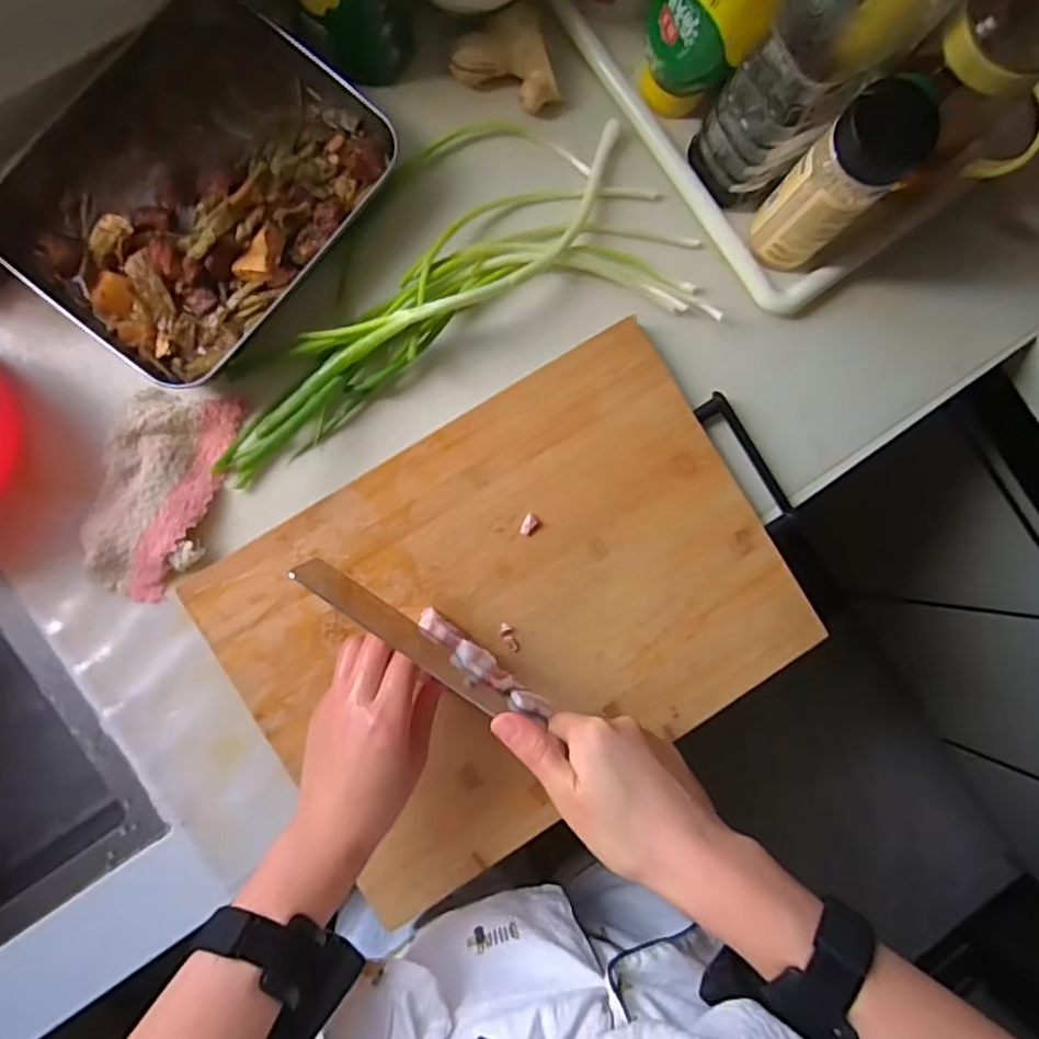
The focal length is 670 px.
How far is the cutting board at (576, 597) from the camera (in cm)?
50.5
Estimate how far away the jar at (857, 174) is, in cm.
47.0
